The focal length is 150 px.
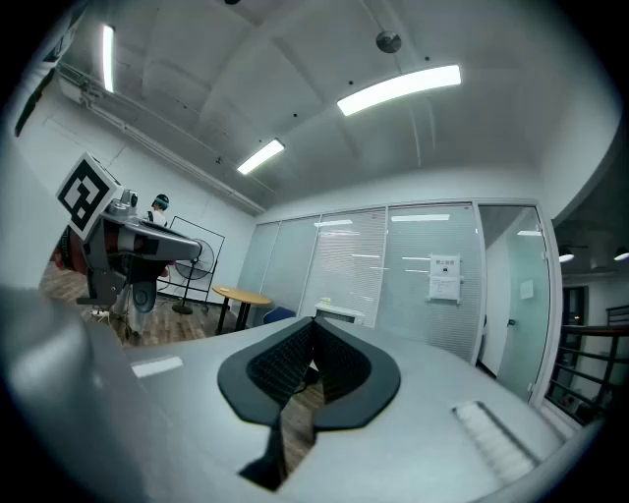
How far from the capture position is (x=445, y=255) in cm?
125.1

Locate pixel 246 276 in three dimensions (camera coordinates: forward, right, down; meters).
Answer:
(3.232, -1.605, 0.675)

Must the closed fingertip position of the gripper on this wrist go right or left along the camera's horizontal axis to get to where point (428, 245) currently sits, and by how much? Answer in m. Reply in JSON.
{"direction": "right", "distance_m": 1.254}

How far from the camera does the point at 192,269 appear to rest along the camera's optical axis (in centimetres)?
246.1

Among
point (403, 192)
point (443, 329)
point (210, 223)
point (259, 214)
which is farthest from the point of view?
point (259, 214)

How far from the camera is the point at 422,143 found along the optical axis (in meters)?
1.725

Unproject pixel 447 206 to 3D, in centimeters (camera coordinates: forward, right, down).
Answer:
(137.0, 155.5, -47.9)

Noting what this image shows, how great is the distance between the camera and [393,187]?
1.867 meters

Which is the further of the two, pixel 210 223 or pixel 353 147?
pixel 210 223

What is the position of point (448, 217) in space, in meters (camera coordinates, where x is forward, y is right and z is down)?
(1.333, 1.513, -0.340)

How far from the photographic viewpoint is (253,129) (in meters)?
2.359

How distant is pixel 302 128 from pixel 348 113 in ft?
4.457

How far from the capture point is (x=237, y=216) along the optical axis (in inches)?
139.35

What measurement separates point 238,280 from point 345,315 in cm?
309.1

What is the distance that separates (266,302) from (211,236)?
2.133m

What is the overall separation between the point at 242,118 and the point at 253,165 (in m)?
1.145

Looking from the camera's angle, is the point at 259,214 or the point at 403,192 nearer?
the point at 403,192

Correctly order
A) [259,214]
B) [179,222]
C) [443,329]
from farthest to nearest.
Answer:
[259,214] > [179,222] > [443,329]

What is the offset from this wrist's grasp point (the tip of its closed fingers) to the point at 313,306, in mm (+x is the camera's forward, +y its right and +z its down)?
(1881, -25, 764)

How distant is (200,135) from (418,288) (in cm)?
502.2

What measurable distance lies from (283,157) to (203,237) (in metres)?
2.500

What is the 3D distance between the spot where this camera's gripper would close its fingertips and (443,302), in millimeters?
1707

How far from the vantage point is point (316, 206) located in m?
2.640

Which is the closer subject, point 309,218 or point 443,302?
point 443,302

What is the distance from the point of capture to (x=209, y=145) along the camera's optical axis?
2.817 metres

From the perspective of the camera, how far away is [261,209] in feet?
12.161

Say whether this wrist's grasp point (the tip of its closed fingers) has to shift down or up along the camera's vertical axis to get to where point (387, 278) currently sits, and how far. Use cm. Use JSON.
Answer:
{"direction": "down", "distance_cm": 29.6}
